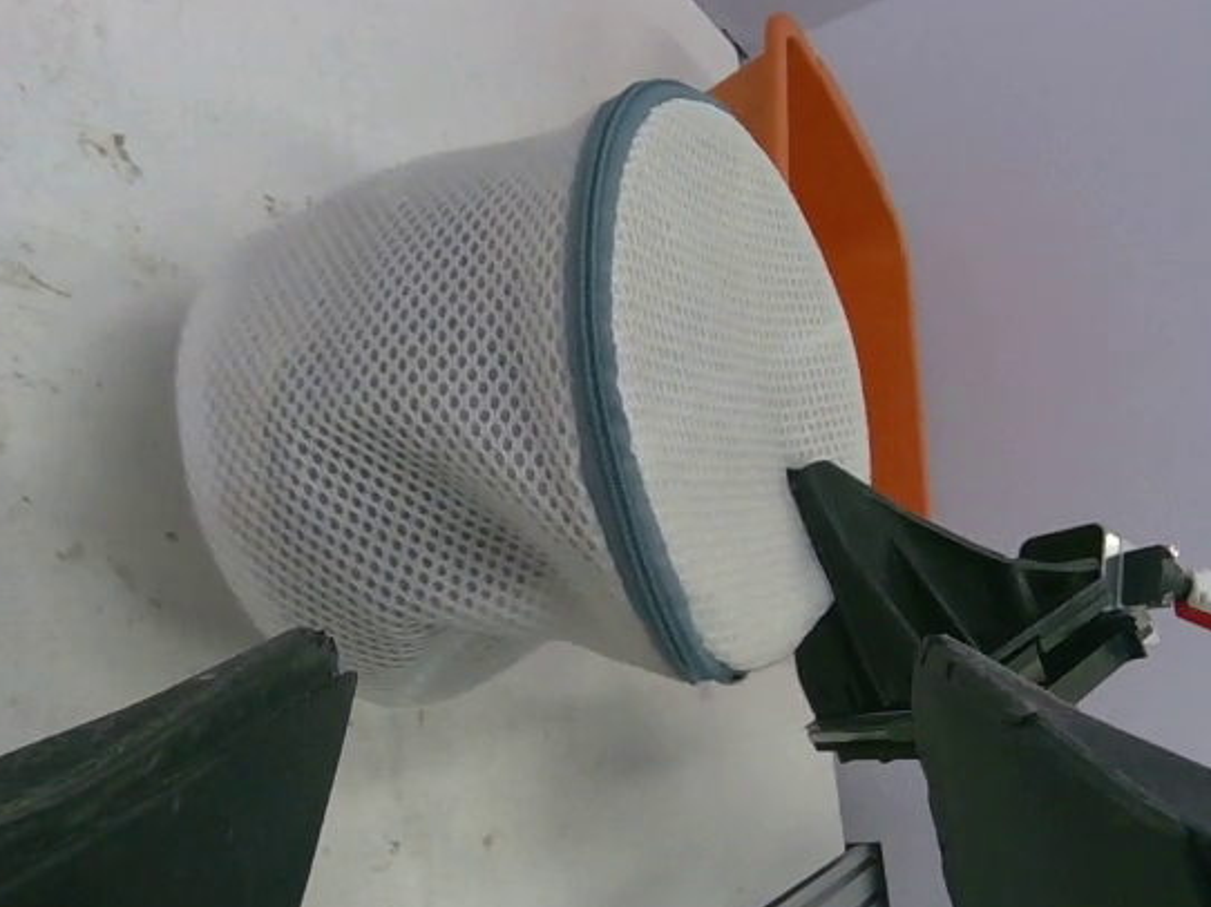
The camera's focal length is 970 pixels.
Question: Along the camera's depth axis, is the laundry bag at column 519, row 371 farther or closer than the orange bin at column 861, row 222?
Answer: closer

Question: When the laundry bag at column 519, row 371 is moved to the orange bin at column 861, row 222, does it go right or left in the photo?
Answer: right

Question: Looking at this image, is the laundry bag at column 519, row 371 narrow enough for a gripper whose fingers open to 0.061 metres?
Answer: no

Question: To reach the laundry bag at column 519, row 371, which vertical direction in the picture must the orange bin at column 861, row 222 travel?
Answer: down

